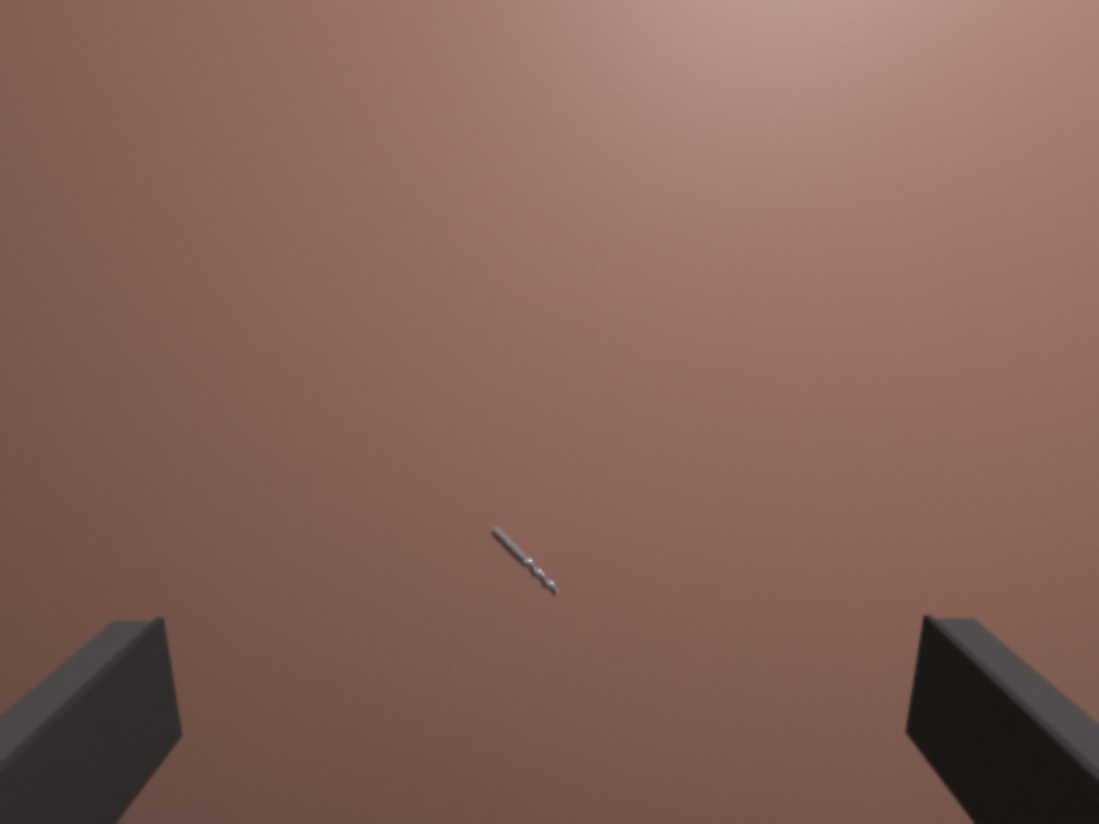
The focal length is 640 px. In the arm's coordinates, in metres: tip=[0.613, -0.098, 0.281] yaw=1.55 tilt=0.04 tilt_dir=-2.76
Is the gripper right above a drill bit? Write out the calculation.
Drill bit: at (522, 555)
Spot straight below the gripper: (552, 369)
Gap right in the picture ≈ -0.020 m
Gap up in the picture ≈ -0.116 m
Picture right, in the arm's axes = (cos(yaw), sin(yaw)) = (cos(1.55), sin(1.55)) = (0.021, 1.000)
Picture up, in the arm's axes = (-sin(yaw), cos(yaw)) = (-1.000, 0.021)
Move = gap right · picture right + gap up · picture up = -0.020 · (0.021, 1.000) + (-0.116) · (-1.000, 0.021) = (0.116, -0.022) m
New position = tip + move = (0.613, -0.098) + (0.116, -0.022) = (0.729, -0.120) m
Distance to move = √(0.116² + (-0.022)²) = 0.118 m
Lined up (within 0.02 m)? 0.118 ≥ 0.02, so no
